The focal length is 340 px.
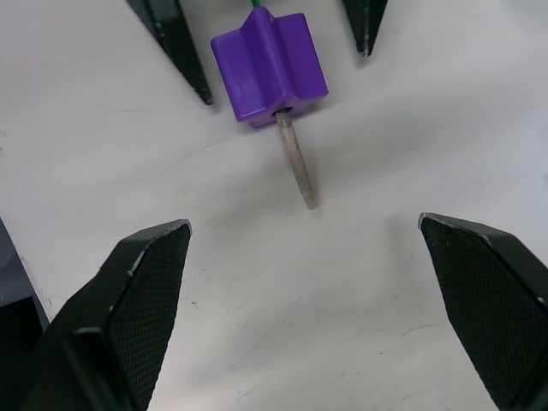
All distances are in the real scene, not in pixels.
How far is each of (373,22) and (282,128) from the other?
0.05 m

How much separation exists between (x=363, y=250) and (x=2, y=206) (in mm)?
138

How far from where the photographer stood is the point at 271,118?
0.12 meters

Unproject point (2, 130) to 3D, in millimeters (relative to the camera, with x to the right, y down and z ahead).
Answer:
(-103, -28, 125)

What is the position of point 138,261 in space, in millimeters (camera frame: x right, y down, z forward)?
(-28, 12, 68)

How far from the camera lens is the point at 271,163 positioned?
13.0cm

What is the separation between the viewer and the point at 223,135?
0.13 metres

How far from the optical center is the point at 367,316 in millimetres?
129

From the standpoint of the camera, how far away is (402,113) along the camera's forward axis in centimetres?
13.3

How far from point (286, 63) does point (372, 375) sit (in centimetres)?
11.9

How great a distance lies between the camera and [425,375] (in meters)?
0.13

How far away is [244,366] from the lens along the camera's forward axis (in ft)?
0.41

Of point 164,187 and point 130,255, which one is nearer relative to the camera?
point 130,255

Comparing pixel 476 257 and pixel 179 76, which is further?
pixel 179 76

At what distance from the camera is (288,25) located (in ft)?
0.37

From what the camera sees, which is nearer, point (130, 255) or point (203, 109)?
point (130, 255)

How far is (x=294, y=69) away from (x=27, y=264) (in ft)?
0.40

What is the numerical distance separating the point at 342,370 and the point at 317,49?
12.6 cm

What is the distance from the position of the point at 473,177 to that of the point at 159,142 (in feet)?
0.41

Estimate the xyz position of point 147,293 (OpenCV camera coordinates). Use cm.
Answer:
(-2.6, 1.9, 6.9)

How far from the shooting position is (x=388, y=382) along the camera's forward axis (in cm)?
12.8
